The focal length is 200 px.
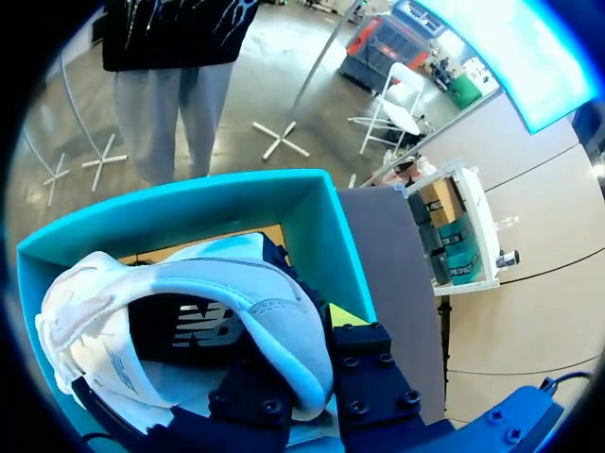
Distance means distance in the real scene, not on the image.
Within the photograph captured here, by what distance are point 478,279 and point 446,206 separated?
1.831 feet

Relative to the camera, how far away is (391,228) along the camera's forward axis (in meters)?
0.393

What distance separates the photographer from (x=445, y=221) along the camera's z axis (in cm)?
107.0

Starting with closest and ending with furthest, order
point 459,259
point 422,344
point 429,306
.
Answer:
point 422,344 < point 429,306 < point 459,259

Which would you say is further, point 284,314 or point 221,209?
point 221,209

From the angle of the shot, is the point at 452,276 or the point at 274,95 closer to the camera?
the point at 452,276

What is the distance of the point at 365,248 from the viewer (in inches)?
13.70

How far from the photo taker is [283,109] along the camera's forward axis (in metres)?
1.410

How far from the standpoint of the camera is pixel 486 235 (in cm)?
87.0

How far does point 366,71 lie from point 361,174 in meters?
1.636

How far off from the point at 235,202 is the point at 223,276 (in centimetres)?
9.8

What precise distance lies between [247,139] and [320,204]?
128.0cm

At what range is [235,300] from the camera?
71 mm

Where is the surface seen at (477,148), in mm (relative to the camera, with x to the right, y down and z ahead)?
(1381, -713, 1160)

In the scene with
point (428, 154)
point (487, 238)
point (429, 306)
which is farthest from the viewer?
point (428, 154)

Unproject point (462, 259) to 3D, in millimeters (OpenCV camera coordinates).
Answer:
(969, 177, 1045)

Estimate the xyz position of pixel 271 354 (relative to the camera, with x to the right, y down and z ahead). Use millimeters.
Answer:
(-16, 44, 61)

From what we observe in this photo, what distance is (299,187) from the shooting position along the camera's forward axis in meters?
0.173

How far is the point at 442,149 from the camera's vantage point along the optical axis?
1.479 m

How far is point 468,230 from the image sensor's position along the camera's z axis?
1.112m

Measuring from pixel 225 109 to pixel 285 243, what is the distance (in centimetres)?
145.4

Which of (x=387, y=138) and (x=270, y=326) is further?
(x=387, y=138)

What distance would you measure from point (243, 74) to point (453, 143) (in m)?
2.058
